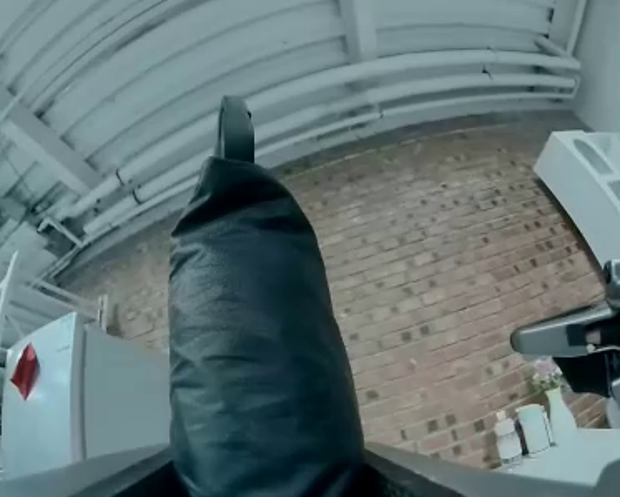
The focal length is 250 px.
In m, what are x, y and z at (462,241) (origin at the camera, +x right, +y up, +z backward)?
(0.721, 0.057, -1.155)

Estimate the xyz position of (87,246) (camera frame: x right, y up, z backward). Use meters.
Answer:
(-1.910, 0.126, -1.721)

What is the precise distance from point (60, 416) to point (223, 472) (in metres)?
0.80

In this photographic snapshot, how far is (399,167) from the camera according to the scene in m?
1.47

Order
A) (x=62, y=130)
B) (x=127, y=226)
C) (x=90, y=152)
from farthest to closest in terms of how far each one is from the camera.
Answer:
(x=127, y=226) → (x=90, y=152) → (x=62, y=130)

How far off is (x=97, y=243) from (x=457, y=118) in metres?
2.91

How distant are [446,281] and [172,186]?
157.7cm

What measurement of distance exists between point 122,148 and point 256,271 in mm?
2063

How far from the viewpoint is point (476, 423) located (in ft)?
2.40

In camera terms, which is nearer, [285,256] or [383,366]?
[285,256]

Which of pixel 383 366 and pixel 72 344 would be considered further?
pixel 383 366

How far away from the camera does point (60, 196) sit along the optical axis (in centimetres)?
151.4

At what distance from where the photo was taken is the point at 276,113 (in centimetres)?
157.2

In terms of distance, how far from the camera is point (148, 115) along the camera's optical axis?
4.720ft

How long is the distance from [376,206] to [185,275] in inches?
52.16

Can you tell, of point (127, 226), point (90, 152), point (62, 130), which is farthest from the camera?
point (127, 226)

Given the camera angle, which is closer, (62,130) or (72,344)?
(72,344)

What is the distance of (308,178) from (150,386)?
1360mm

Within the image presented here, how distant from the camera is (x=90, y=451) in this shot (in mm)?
368

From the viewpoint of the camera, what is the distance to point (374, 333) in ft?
3.23

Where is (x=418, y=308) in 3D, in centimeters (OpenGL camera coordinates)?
(45.7, -23.3, -101.6)

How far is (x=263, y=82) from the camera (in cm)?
157.1

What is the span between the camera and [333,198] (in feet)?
4.65
